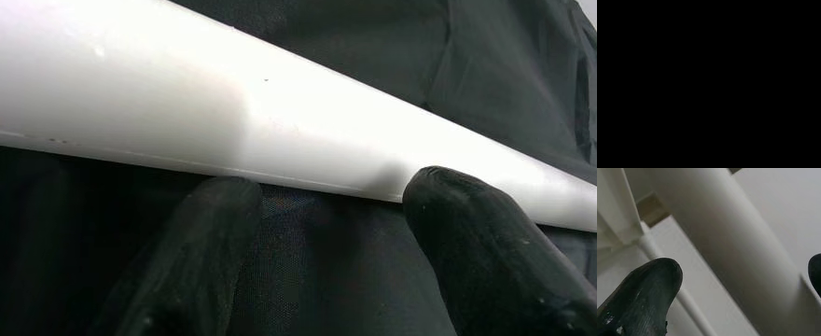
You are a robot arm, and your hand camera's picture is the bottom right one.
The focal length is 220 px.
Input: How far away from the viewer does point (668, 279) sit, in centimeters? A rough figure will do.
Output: About 8 centimeters.
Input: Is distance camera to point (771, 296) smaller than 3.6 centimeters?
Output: No.
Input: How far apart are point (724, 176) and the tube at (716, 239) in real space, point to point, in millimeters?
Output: Somewhere around 23 millimeters.
